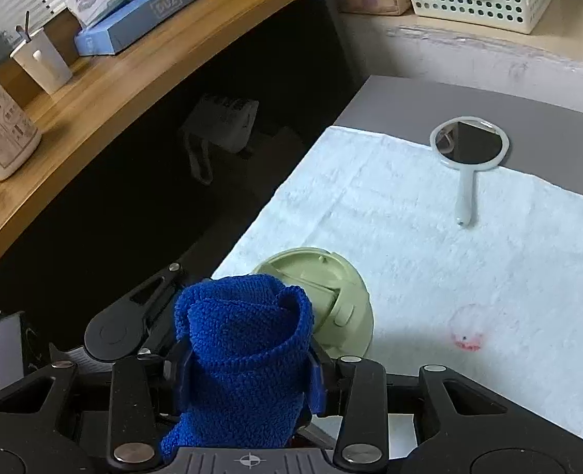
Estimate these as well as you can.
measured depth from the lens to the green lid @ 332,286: 22.3 cm
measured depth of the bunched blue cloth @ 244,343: 11.2 cm
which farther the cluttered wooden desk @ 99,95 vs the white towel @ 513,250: The cluttered wooden desk
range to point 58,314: 96.5 cm
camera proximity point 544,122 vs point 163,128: Point 544,122
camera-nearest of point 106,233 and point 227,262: Point 227,262
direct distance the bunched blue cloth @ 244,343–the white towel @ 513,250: 28.9 cm
